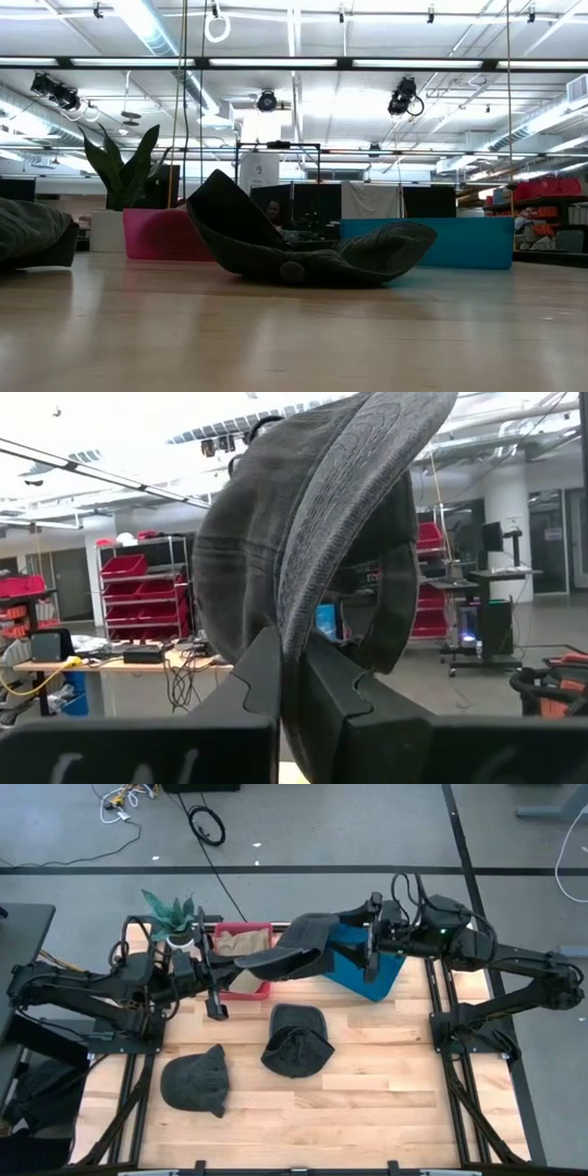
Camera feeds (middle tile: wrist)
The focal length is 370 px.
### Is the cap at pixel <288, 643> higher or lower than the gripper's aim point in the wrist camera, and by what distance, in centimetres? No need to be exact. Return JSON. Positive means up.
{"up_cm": 1}

